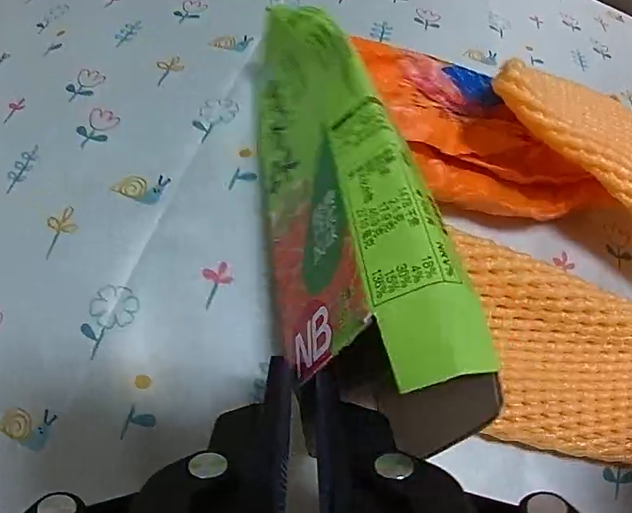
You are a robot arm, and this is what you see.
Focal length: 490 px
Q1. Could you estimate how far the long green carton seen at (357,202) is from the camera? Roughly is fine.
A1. Estimated at 12 cm.

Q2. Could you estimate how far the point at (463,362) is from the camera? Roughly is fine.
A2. Estimated at 9 cm.

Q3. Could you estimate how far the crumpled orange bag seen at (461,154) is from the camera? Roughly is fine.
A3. Estimated at 19 cm.

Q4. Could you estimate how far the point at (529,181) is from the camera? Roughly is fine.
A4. Estimated at 19 cm.

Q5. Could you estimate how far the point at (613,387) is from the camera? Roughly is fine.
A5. Estimated at 15 cm.

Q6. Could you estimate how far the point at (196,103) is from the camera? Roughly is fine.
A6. Estimated at 21 cm.

